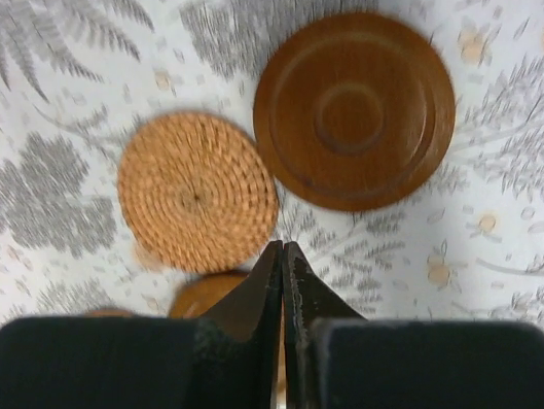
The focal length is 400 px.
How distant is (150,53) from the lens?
0.238 metres

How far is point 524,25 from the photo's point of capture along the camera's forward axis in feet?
0.643

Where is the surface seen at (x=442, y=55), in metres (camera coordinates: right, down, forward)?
(0.090, -0.079, 0.208)

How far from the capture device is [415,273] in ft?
0.822

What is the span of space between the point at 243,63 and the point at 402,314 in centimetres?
18.7

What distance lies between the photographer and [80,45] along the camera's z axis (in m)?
0.246

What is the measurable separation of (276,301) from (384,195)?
0.503 ft

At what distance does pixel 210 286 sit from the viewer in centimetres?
27.0

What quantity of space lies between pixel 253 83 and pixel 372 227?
112 mm

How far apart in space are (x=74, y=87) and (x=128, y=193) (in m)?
0.074

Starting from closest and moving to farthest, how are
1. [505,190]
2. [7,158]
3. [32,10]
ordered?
[505,190] → [32,10] → [7,158]

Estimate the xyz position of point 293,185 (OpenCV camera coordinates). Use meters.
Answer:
(0.013, -0.011, 0.238)

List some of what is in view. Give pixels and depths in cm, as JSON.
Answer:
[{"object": "tan woven coaster", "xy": [196, 192], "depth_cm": 25.6}]

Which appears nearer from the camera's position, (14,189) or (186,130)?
(186,130)

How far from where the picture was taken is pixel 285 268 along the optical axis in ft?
0.377

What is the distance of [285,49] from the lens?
21.5 cm

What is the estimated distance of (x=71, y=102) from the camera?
25.9 cm

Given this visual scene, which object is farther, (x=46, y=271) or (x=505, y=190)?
(x=46, y=271)
